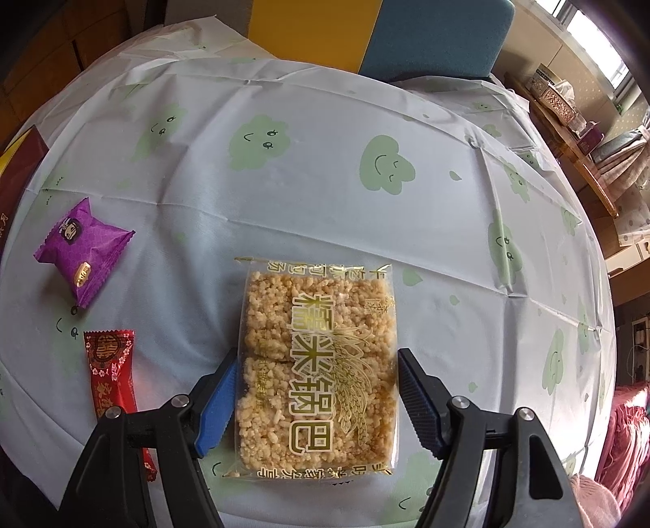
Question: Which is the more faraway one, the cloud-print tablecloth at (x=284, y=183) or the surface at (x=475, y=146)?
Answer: Given the cloud-print tablecloth at (x=284, y=183) and the surface at (x=475, y=146), the farther one from the lens is the surface at (x=475, y=146).

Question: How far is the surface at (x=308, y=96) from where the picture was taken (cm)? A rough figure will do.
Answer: Along the camera's viewing axis, the surface at (x=308, y=96) is 18 cm out.

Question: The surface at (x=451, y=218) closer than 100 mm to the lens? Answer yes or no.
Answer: no

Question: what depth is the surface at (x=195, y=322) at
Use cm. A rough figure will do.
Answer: The camera is separated from the surface at (x=195, y=322) by 12 cm.

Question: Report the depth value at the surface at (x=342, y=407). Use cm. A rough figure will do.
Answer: Measured from the camera, the surface at (x=342, y=407) is 9 cm away.

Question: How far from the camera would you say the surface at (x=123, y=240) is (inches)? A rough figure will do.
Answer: Relative to the camera, the surface at (x=123, y=240) sits at a depth of 4 in.

